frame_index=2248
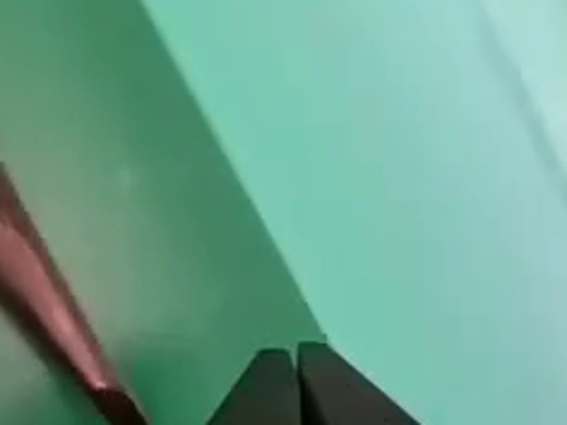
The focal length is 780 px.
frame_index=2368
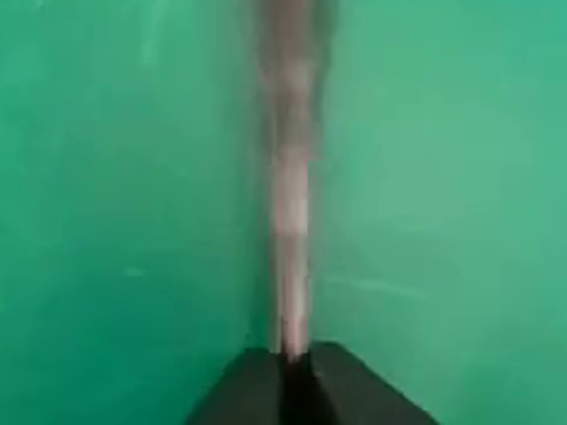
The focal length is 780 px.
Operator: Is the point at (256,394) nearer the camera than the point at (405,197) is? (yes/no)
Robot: Yes
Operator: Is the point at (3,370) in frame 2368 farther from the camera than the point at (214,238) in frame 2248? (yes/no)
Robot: No
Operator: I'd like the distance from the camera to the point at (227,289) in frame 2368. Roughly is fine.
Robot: Approx. 101 mm
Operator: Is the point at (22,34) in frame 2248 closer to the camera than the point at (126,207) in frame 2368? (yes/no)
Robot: No
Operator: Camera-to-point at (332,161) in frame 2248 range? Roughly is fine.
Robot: Approx. 150 mm
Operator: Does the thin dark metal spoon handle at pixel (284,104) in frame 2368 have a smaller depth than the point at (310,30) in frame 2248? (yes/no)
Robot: Yes
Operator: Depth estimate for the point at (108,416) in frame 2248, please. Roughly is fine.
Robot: Approx. 117 mm
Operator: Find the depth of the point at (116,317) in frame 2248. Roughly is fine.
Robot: Approx. 122 mm
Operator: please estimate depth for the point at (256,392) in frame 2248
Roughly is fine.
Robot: Approx. 86 mm
